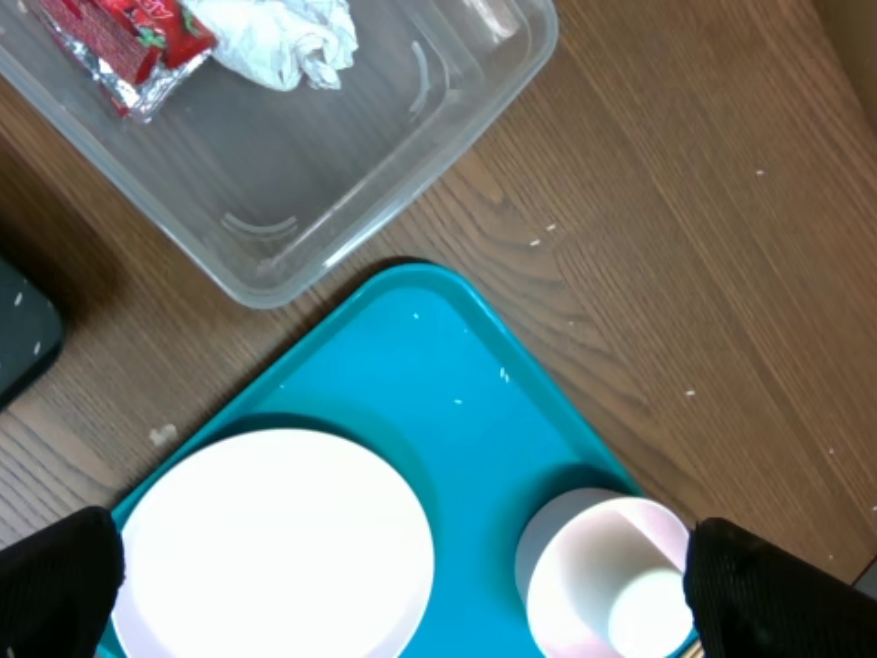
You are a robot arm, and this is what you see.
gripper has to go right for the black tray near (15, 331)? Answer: no
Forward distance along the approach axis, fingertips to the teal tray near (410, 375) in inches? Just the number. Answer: 9.8
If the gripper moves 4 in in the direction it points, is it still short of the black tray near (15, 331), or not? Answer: yes
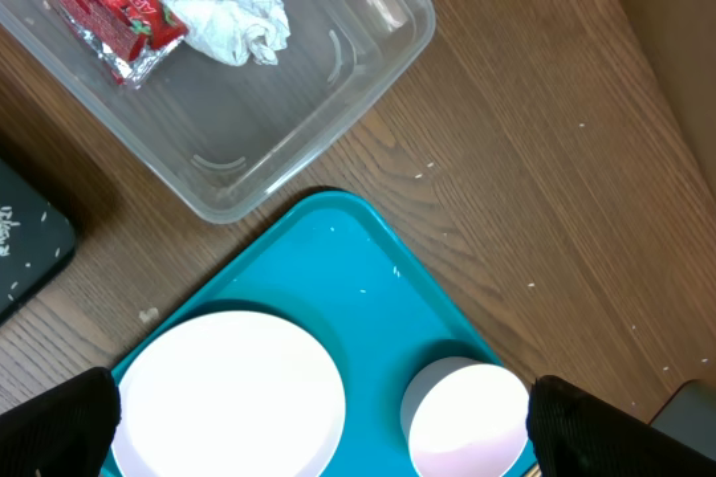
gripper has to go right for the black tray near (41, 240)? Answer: no
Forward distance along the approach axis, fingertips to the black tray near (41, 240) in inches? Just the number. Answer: 7.8
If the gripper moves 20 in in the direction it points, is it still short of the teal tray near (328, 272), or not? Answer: no
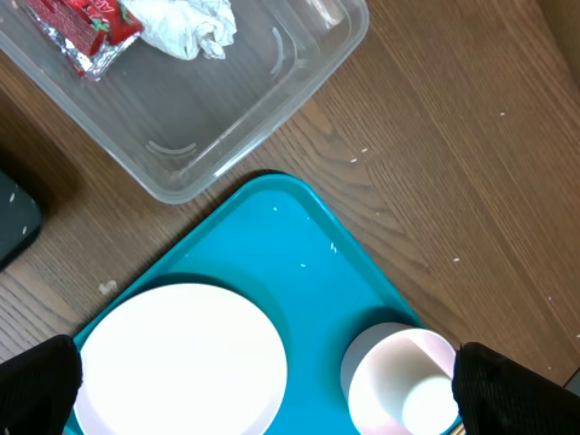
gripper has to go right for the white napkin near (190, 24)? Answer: no
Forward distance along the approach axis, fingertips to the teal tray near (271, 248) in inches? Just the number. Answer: 9.7
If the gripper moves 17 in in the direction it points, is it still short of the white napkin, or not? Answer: no
